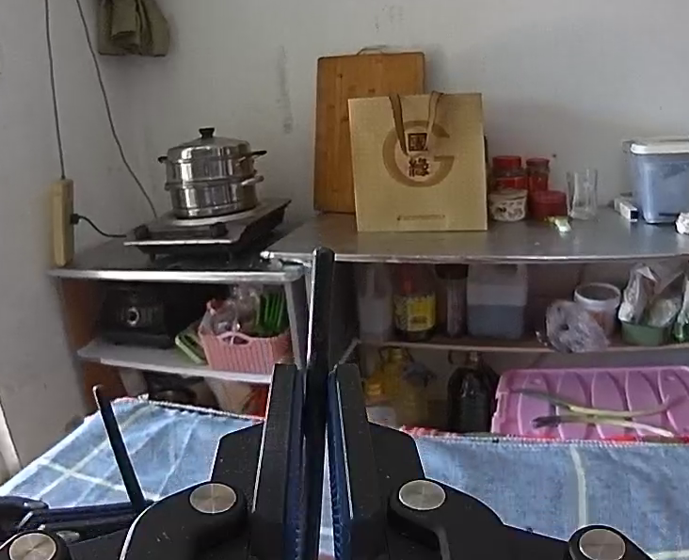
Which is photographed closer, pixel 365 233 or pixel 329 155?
pixel 365 233

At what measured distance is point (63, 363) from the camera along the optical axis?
149.8cm

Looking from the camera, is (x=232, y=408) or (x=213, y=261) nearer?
(x=213, y=261)

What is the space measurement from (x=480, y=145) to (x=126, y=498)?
1.056 metres

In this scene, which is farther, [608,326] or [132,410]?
[608,326]

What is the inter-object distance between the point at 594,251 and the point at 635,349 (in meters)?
0.437

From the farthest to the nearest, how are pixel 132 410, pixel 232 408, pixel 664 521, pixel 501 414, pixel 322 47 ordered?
pixel 232 408 → pixel 322 47 → pixel 501 414 → pixel 132 410 → pixel 664 521

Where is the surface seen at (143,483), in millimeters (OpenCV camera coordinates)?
(-195, 204, 526)

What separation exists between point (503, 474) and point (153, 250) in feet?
3.701

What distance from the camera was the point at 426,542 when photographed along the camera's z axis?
0.247ft

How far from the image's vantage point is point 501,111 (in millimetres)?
1467

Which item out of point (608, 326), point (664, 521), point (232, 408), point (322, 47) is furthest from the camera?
point (232, 408)

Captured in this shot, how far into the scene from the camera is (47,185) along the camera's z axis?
140.5 cm

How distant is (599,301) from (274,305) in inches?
32.56

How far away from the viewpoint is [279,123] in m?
1.655

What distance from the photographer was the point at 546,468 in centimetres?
49.4

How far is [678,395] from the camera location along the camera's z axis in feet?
3.955

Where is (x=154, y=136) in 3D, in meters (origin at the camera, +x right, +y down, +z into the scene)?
(-0.630, -0.472, 1.816)

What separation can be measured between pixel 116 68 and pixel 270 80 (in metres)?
0.498

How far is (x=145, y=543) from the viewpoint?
0.225ft

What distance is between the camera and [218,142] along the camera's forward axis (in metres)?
1.415

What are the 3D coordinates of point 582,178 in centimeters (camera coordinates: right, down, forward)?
(61.0, -25.0, 137.9)

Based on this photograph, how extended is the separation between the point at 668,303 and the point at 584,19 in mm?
772
